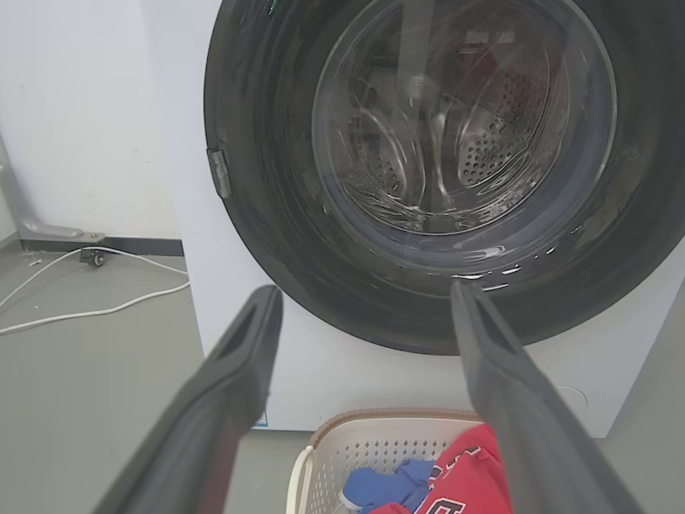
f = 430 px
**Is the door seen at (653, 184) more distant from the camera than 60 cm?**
no

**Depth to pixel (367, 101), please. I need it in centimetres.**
approximately 46.1 cm

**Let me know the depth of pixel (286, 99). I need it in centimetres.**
approximately 42.2 cm

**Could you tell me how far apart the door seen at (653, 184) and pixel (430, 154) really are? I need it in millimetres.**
approximately 233 mm

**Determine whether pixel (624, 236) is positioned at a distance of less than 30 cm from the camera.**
no

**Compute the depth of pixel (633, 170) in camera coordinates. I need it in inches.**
approximately 15.8 in

